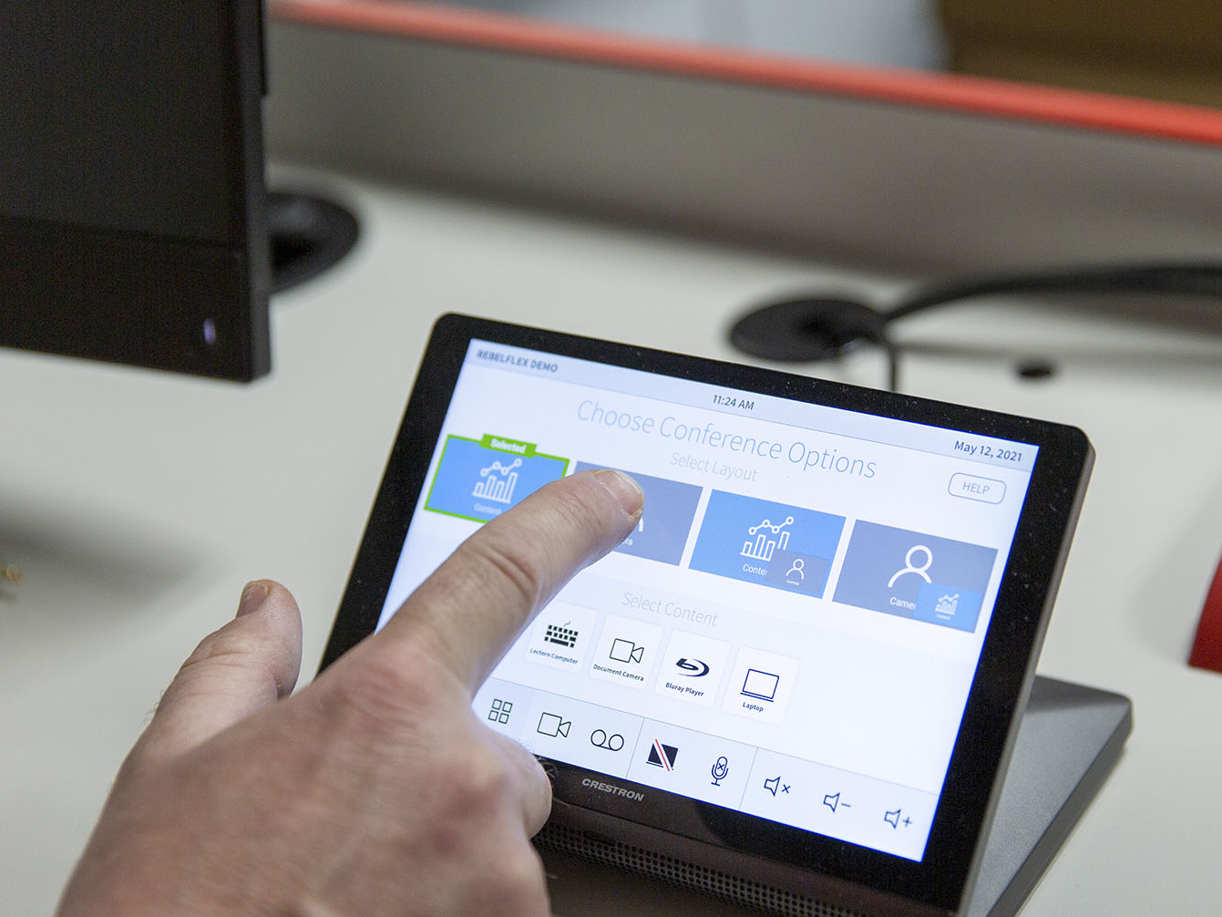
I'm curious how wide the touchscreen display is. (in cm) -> 16.8 centimetres
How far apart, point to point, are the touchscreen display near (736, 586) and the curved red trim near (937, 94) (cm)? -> 39.3 centimetres
